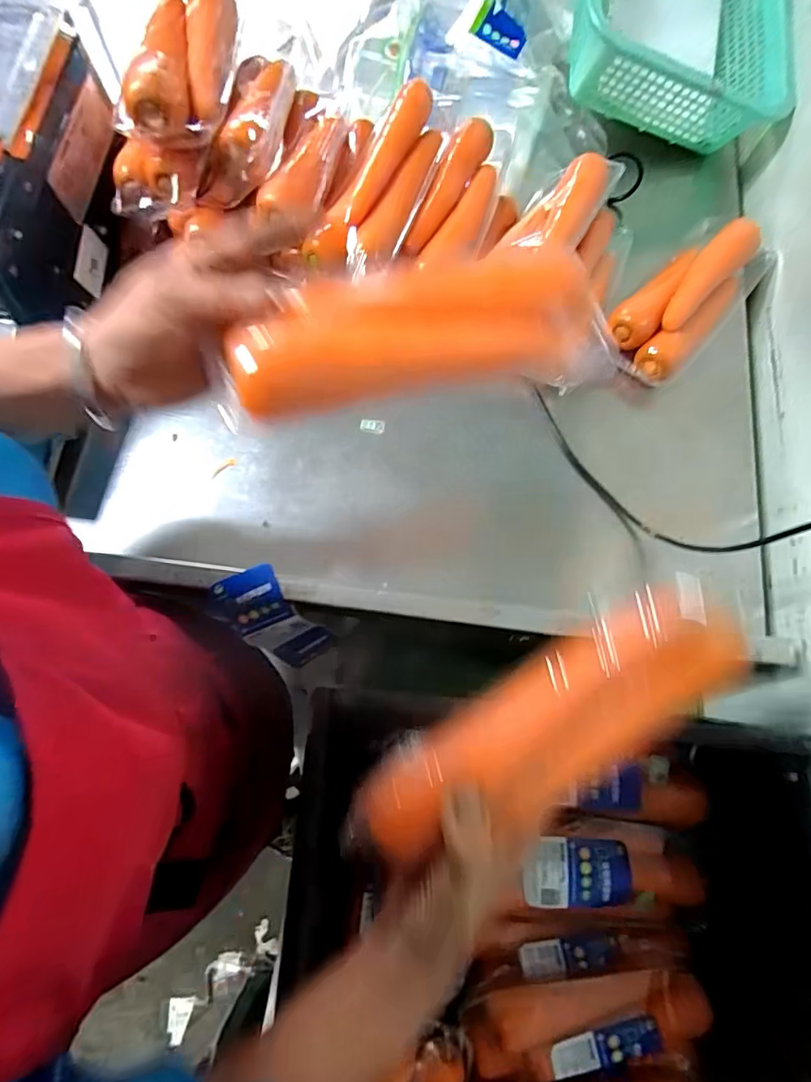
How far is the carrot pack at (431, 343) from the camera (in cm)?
28.7
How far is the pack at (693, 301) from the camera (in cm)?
54.2
